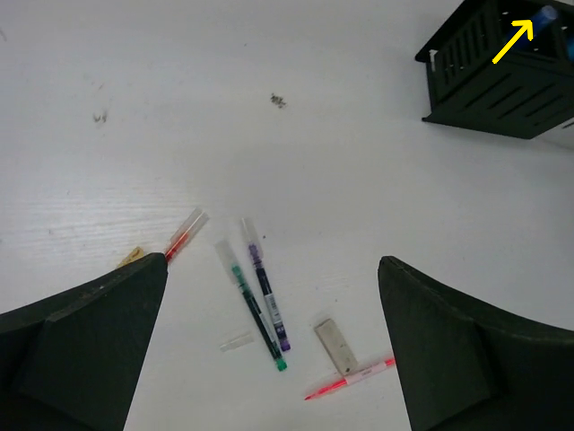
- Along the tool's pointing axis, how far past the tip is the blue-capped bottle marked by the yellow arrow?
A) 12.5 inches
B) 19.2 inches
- A
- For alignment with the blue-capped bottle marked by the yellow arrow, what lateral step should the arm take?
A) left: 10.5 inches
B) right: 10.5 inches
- B
